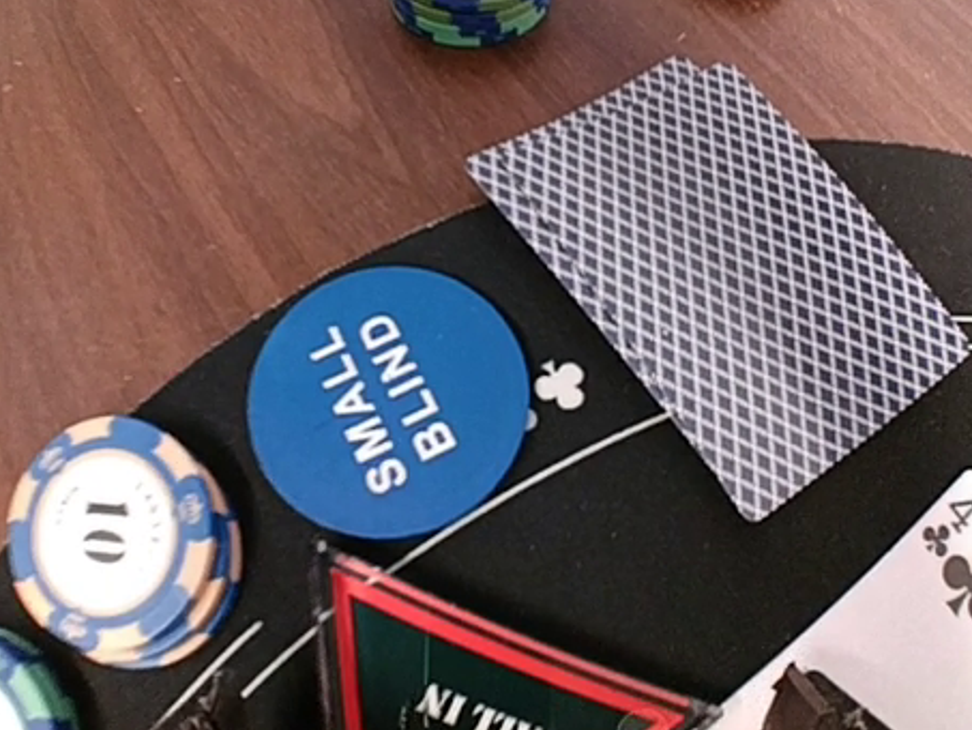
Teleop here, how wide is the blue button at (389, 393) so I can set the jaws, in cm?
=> Probably around 4.8 cm.
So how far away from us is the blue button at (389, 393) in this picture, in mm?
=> Estimated at 122 mm.
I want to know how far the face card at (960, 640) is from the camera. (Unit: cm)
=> The face card at (960, 640) sits about 10.8 cm away.
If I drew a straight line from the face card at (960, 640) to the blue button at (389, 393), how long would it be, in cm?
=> Around 11.4 cm, point to point.
